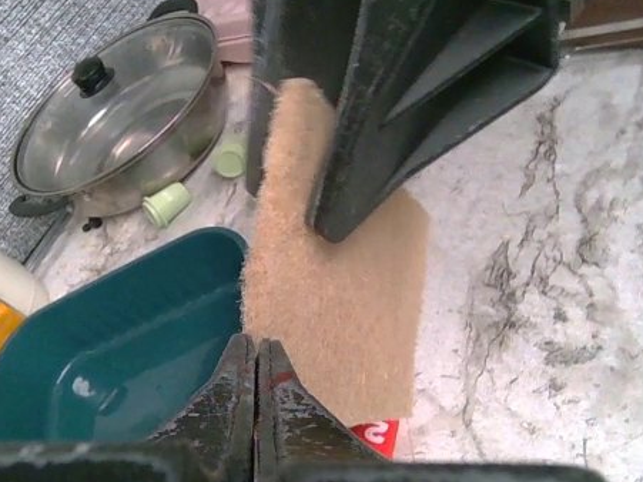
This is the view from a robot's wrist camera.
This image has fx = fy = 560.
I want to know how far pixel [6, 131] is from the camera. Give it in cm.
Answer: It's about 64.1 cm away.
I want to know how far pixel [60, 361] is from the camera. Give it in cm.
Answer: It's about 47.4 cm away.
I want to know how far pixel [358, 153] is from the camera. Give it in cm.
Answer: It's about 14.9 cm away.
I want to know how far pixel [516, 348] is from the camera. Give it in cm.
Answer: It's about 35.3 cm away.
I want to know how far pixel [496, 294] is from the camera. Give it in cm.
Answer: It's about 38.1 cm away.
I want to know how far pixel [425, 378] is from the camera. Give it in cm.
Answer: It's about 36.2 cm away.
